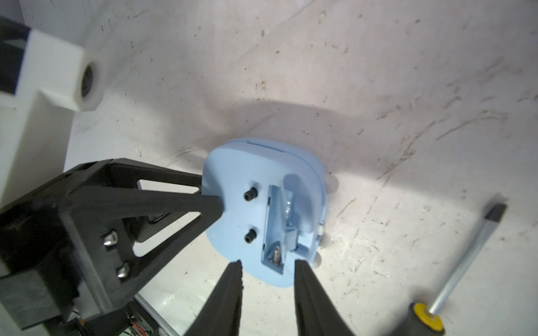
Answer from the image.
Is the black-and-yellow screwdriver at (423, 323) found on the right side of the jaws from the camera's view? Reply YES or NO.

YES

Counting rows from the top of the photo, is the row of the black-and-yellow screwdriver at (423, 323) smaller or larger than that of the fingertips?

larger

